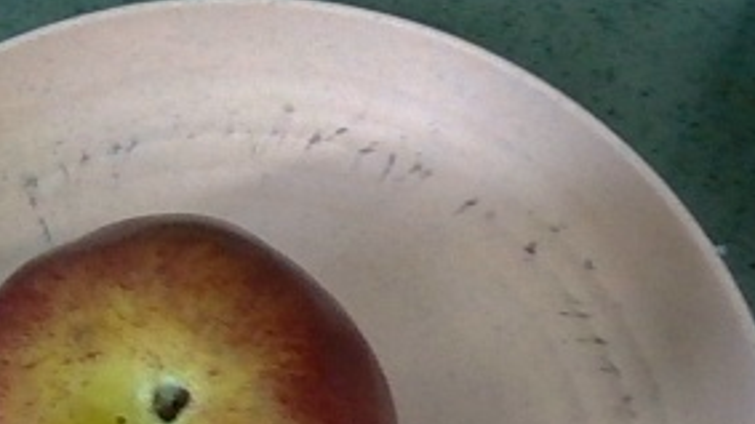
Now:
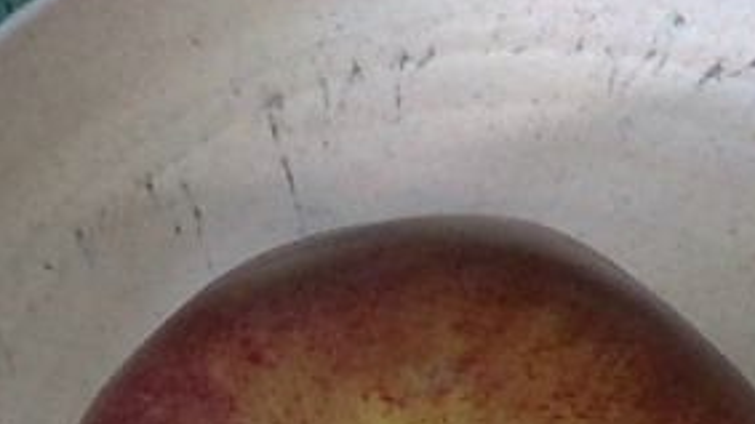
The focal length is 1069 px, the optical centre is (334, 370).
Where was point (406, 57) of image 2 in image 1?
[118, 146]
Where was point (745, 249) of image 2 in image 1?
[344, 246]
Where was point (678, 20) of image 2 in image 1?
[289, 109]
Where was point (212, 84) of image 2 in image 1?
out of view
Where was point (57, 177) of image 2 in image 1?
out of view
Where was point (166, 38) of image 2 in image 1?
out of view
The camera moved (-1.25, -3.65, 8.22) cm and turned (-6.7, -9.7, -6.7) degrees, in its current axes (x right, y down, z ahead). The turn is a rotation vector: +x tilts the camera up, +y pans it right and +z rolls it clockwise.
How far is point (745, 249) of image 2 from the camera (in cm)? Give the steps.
Same point in image 1: (344, 246)
Lens distortion: small
Corrected for the turn = (344, 246) rotated by (6.7, 9.7, 6.7) degrees = (552, 127)
Parallax in x = 552 - 745 = -193 px
Pixels from centre = 552 - 334 = 218 px
Depth = (focal length × move right - pixels from centre × move ahead) / parallax = (1069 × (-1.25) - 218 × 8.22) / (-193) = (-1336.25 - 1791.96) / (-193) = -3128.21 / (-193) = 16.2 cm
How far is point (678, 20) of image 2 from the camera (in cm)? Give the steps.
Same point in image 1: (289, 109)
Lens distortion: small
Corrected for the turn = (289, 109) rotated by (6.7, 9.7, 6.7) degrees = (512, -24)
Parallax in x = 512 - 678 = -166 px
Pixels from centre = 512 - 334 = 178 px
Depth = (focal length × move right - pixels from centre × move ahead) / parallax = (1069 × (-1.25) - 178 × 8.22) / (-166) = (-1336.25 - 1463.16) / (-166) = -2799.41 / (-166) = 16.9 cm
